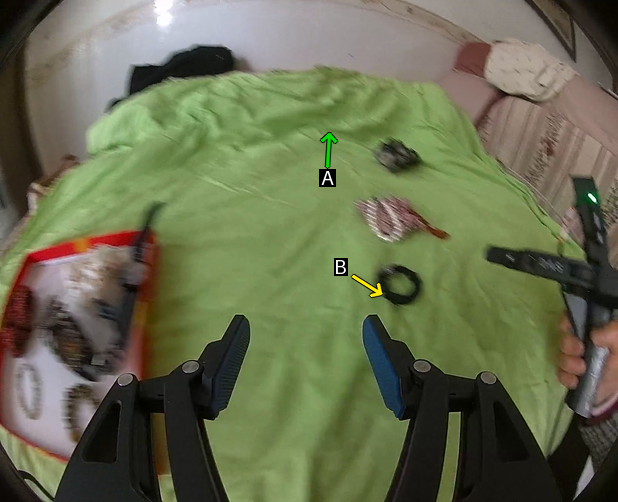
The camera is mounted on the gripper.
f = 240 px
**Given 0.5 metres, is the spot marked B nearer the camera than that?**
yes

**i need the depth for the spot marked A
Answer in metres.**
0.482 metres

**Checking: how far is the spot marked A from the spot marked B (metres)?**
0.400 metres

